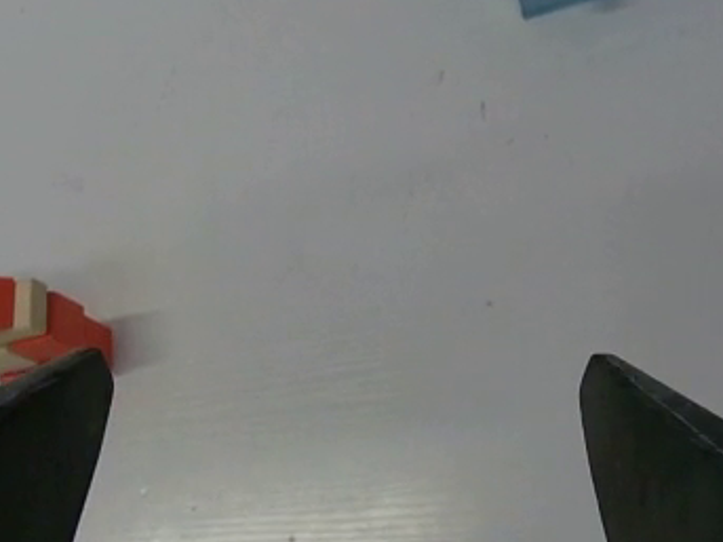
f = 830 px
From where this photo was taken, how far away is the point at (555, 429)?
0.413 m

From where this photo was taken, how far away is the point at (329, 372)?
0.459 m

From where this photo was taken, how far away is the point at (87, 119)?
0.575 m

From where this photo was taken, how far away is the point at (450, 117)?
0.493 m

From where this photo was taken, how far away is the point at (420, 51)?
0.515 m

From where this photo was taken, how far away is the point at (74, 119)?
0.579 m

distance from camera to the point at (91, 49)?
0.598 m

